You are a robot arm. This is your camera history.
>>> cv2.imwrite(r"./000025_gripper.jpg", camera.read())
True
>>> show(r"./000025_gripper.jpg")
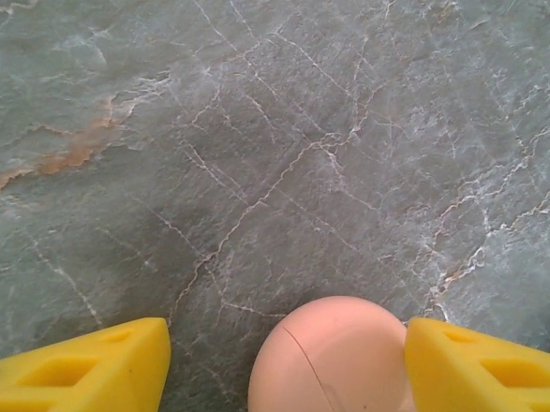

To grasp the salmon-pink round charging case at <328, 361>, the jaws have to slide right.
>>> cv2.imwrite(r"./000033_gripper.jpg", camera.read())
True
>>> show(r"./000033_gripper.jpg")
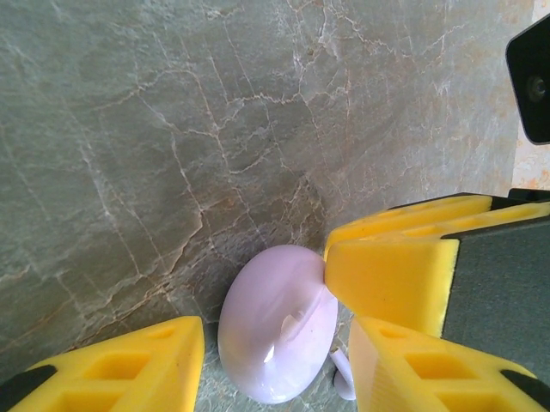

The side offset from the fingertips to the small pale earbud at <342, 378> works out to 3.2 centimeters right.
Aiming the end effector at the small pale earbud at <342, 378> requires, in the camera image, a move down.
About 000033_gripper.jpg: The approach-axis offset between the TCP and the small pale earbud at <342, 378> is 4.0 centimeters.
